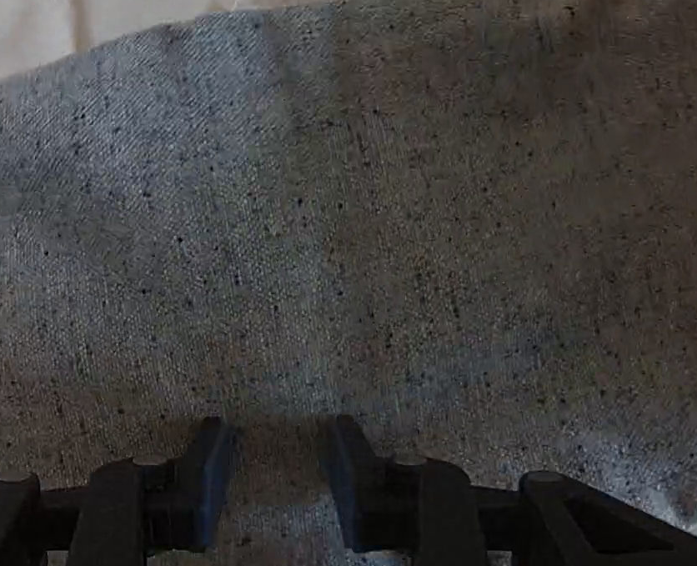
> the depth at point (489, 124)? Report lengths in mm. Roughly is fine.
Roughly 159 millimetres from the viewpoint.
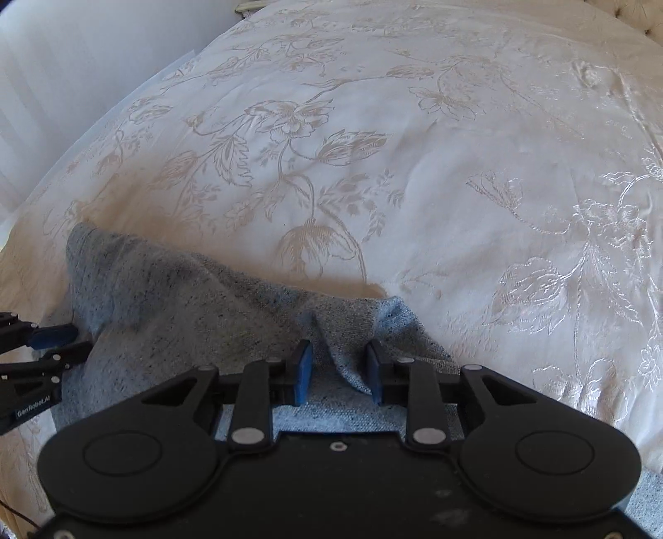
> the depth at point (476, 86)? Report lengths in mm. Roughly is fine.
Roughly 235 millimetres from the viewpoint.
